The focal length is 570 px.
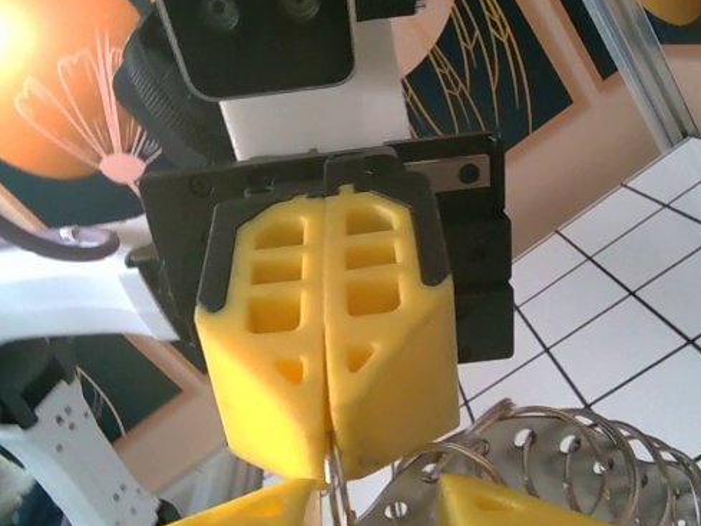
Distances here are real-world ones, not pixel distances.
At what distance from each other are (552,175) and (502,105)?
122 millimetres

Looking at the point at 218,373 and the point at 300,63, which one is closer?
the point at 218,373

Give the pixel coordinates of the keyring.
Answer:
[529, 465]

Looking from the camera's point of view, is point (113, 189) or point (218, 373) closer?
point (218, 373)

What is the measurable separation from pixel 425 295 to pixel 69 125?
2.442ft

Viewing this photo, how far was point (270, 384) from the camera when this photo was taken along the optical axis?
9.6 cm

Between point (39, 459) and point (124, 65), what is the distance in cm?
36.0

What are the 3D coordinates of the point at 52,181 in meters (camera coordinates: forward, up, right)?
(0.751, 0.106, -0.388)

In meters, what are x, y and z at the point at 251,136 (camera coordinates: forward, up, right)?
(0.159, 0.034, -0.027)

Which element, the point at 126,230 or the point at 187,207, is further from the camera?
the point at 126,230

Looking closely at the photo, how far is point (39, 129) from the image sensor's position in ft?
2.39

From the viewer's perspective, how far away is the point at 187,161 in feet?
0.79

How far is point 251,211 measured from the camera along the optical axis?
0.13m

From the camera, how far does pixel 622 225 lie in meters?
0.66

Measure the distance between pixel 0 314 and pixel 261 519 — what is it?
329 millimetres

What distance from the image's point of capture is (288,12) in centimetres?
13.2

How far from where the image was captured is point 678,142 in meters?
0.71

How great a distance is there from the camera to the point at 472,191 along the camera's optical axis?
0.17 m
